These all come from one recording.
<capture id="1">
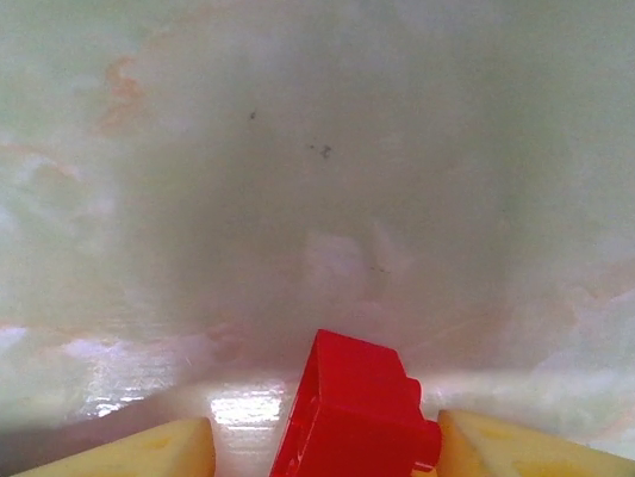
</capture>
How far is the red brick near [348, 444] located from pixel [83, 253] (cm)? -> about 7.0 centimetres
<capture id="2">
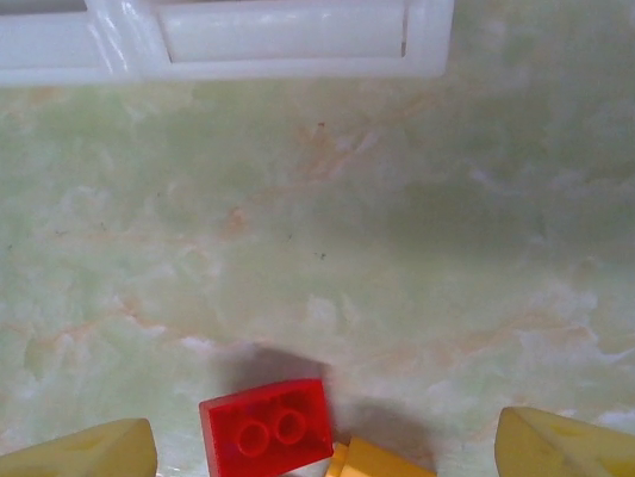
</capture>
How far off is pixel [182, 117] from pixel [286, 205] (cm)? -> about 6.6 centimetres
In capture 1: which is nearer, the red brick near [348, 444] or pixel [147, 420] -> the red brick near [348, 444]
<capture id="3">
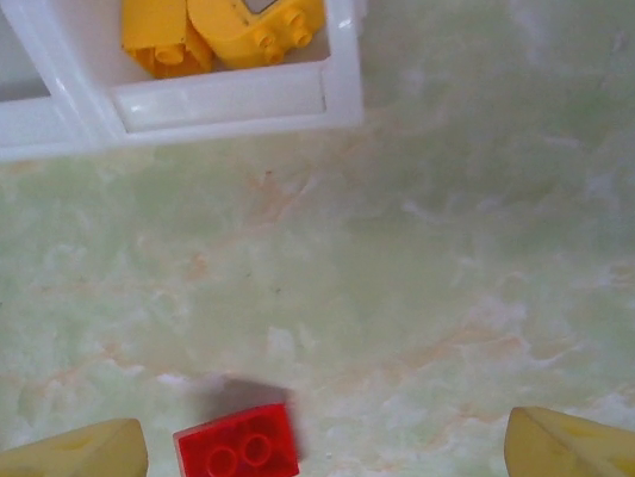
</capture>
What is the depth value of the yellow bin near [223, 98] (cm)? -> about 19.5 centimetres
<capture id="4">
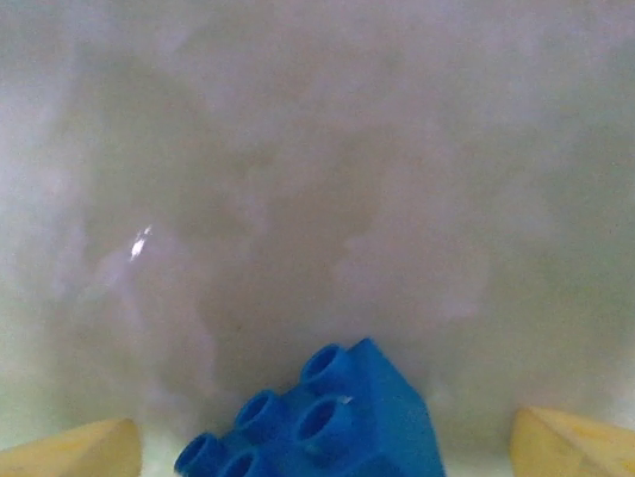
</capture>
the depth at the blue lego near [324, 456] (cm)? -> about 6.5 centimetres
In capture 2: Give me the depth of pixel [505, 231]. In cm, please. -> about 19.1 centimetres
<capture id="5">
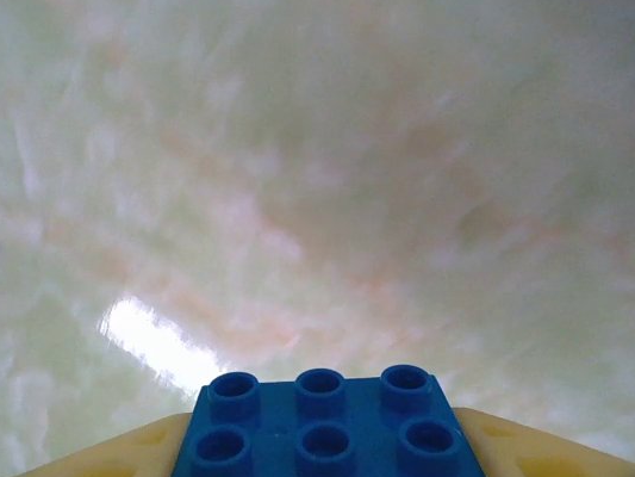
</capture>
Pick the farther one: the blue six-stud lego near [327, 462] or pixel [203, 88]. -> pixel [203, 88]
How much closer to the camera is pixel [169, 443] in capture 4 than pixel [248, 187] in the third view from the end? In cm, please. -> 13.4 centimetres
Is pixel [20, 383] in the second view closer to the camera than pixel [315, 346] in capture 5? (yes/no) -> no
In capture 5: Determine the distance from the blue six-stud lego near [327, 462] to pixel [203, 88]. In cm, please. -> about 15.4 centimetres
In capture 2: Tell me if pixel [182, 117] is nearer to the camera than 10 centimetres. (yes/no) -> no
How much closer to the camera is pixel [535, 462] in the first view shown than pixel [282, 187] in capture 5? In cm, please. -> 11.4 centimetres
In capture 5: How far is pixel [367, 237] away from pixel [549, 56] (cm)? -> about 9.7 centimetres
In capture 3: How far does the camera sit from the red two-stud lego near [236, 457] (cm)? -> about 19.6 centimetres
